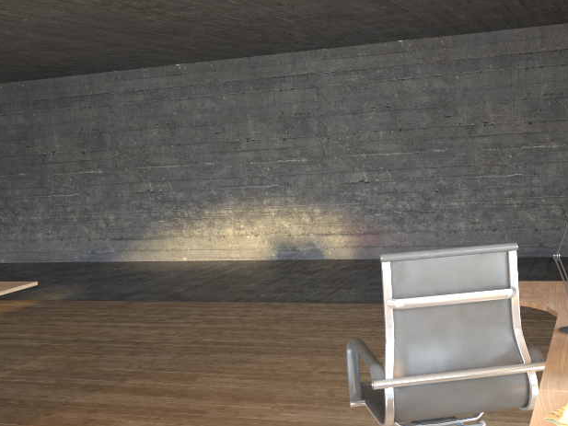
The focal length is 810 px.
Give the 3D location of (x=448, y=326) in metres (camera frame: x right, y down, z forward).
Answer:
(0.51, 0.35, 2.55)

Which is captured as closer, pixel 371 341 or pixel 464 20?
pixel 371 341

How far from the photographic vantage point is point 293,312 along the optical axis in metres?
6.69

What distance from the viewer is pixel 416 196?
9.63 m

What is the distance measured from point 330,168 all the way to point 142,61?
2.68 m

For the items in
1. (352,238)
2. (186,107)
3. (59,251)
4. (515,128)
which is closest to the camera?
(515,128)

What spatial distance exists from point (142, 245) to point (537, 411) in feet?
31.5

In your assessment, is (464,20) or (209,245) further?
(209,245)

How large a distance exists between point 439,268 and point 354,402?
0.59m

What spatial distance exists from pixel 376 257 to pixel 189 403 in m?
5.66

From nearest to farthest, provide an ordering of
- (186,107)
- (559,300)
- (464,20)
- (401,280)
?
(401,280) → (559,300) → (464,20) → (186,107)

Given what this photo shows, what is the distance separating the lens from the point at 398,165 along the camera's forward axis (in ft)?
31.7

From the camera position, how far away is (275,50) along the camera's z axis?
9.66 m

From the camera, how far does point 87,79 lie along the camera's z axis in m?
11.2

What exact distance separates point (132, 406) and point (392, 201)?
5.76 meters

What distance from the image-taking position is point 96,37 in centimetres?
775

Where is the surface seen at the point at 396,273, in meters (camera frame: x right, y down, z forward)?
(0.35, 0.19, 2.52)

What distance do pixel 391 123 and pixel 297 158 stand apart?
1.28 m

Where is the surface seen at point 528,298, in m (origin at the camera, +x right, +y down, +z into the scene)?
(0.91, 0.32, 3.03)

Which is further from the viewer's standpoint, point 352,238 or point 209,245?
point 209,245

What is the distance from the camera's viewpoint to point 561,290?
3.14 metres

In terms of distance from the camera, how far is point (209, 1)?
622cm

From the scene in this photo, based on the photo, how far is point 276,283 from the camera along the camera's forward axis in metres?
8.59
